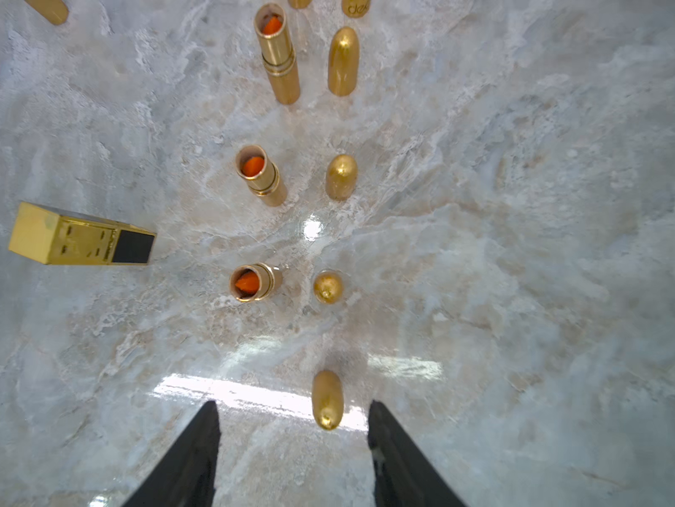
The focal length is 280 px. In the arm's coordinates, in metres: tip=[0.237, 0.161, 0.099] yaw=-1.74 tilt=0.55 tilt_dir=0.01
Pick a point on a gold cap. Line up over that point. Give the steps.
Gold cap: at (328, 399)
Going straight down, the gripper lands at: (314, 347)
Offset right in the picture ~ 0.008 m
Offset up in the picture ~ -0.018 m
Picture right, in the arm's axes = (cos(yaw), sin(yaw)) = (cos(-1.74), sin(-1.74)) = (-0.168, -0.986)
Picture up, in the arm's axes = (-sin(yaw), cos(yaw)) = (0.986, -0.168)
Move = offset right * picture right + offset up * picture up = 0.008 * (-0.168, -0.986) + (-0.018) * (0.986, -0.168) = (-0.019, -0.005) m
Goal = tip + move = (0.237, 0.161) + (-0.019, -0.005) = (0.218, 0.156) m
Distance to move = sqrt((-0.019)**2 + (-0.005)**2) = 0.01965 m
Lined up before moving (within 0.02 m)? 0.01965 < 0.02, so yes
